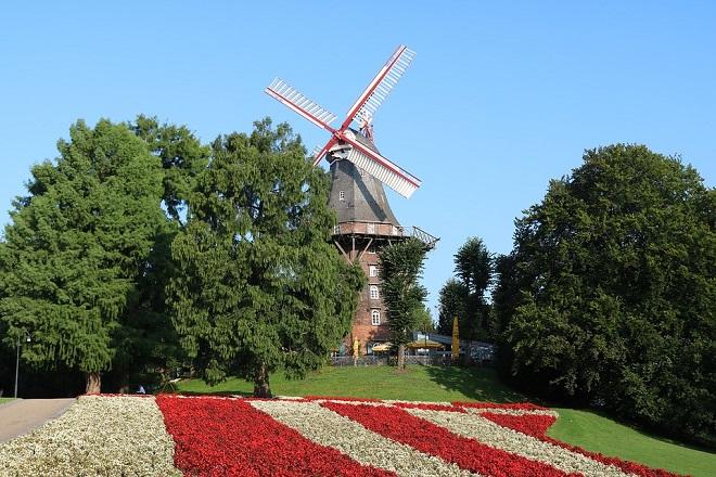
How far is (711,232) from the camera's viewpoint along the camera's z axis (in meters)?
41.5

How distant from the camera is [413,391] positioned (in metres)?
46.4

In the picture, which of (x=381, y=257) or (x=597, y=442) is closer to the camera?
(x=597, y=442)

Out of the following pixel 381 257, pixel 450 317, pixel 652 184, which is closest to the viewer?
pixel 652 184

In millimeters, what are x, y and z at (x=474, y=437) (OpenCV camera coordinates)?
(3595, 6136, 23344)

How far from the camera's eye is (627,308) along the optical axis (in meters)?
41.2

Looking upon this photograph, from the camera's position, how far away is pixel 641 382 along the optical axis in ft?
125

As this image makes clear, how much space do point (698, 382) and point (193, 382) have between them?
32895mm

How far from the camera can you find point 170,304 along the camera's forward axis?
1318 inches

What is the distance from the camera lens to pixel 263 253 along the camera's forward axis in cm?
3127

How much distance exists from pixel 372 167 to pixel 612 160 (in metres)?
23.8

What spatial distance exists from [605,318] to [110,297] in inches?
1021

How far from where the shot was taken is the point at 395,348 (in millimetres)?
57938

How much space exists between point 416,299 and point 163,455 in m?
39.4

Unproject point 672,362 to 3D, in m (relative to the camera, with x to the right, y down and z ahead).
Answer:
(15.88, 6.28, 38.28)

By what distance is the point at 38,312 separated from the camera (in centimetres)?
3669

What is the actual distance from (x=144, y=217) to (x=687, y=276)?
28.7 metres

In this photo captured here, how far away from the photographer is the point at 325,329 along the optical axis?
32.7 m

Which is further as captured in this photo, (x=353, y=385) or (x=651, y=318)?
(x=353, y=385)

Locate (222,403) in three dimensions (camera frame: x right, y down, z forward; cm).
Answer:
(-467, 571, 2616)

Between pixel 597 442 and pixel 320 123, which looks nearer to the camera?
pixel 597 442

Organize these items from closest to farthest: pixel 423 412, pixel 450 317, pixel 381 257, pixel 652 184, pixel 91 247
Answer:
pixel 423 412 < pixel 91 247 < pixel 652 184 < pixel 381 257 < pixel 450 317

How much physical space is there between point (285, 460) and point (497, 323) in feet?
127
